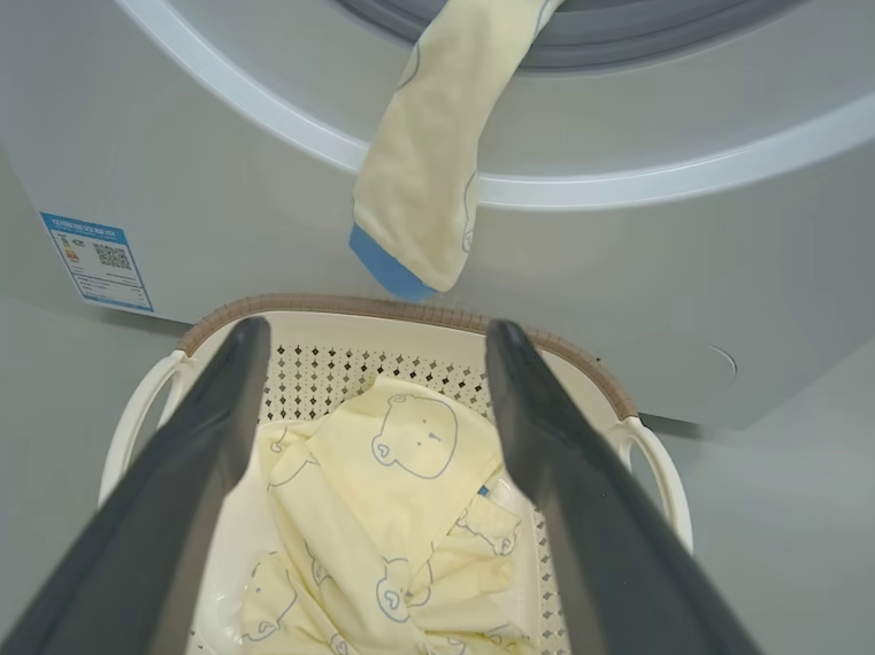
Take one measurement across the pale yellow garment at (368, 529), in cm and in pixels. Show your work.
Actual size: about 17.7 cm
Edges: (278, 529), (520, 529)
Size in the image = 520 - 278 = 242 px
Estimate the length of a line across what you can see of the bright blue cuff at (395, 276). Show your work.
Actual size: about 6.0 cm
Edges: (349, 237), (423, 300)
Size in the image = sqrt((423 - 349)^2 + (300 - 237)^2) = 97 px
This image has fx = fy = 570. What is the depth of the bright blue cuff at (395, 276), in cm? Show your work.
Depth = focal length * actual size / size in the image = 570 * 6.0 / 97 = 35.3 cm
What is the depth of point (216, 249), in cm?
40.0
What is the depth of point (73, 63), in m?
0.30
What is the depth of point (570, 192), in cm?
32.6
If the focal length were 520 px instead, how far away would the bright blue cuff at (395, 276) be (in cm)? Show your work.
Depth = focal length * actual size / size in the image = 520 * 6.0 / 97 = 32.2 cm
